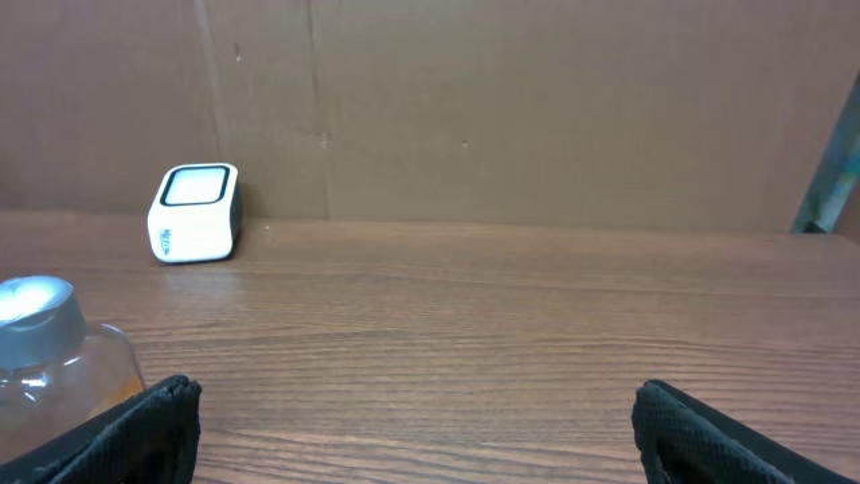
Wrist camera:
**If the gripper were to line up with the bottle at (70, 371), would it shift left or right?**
Left.

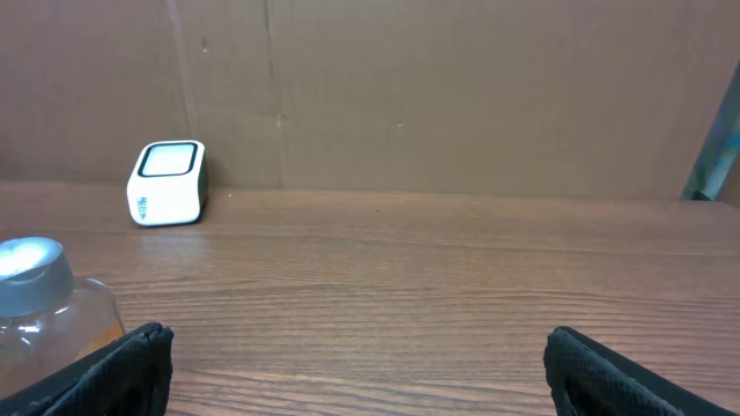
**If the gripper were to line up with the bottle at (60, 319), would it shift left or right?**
Left.

